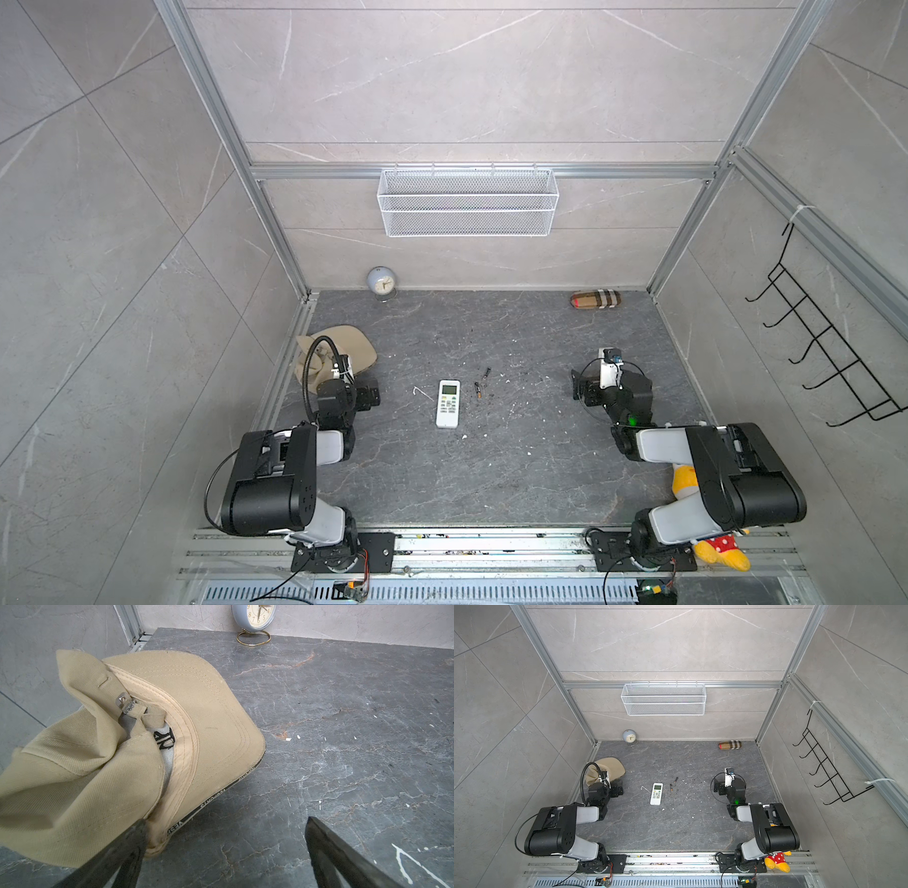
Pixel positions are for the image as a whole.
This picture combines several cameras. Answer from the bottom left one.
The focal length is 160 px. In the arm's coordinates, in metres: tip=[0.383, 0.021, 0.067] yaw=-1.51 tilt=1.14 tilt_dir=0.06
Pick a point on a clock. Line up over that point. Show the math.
Clock: at (255, 615)
Spot straight below the gripper: (225, 844)
Offset right in the image ≈ 0.060 m
Offset up in the image ≈ 0.341 m
Image right, in the arm's axes = (cos(yaw), sin(yaw)) = (cos(-1.51), sin(-1.51)) = (0.061, -0.998)
Image up, in the arm's axes = (-sin(yaw), cos(yaw)) = (0.998, 0.061)
Move = offset right · image right + offset up · image up = 0.060 · (0.061, -0.998) + 0.341 · (0.998, 0.061) = (0.344, -0.039) m
Target = tip + move = (0.383, 0.021) + (0.344, -0.039) = (0.727, -0.018) m
Distance to move = √(0.344² + (-0.039)²) = 0.346 m
Lined up before moving (within 0.02 m)? 0.346 ≥ 0.02, so no
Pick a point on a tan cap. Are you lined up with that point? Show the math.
Tan cap: at (123, 752)
Spot straight below the gripper: (225, 844)
Offset right in the image ≈ -0.091 m
Offset up in the image ≈ 0.063 m
Image right, in the arm's axes = (cos(yaw), sin(yaw)) = (cos(-1.51), sin(-1.51)) = (0.061, -0.998)
Image up, in the arm's axes = (-sin(yaw), cos(yaw)) = (0.998, 0.061)
Move = offset right · image right + offset up · image up = -0.091 · (0.061, -0.998) + 0.063 · (0.998, 0.061) = (0.057, 0.095) m
Target = tip + move = (0.383, 0.021) + (0.057, 0.095) = (0.440, 0.116) m
Distance to move = √(0.057² + 0.095²) = 0.111 m
Lined up (within 0.02 m)? 0.111 ≥ 0.02, so no
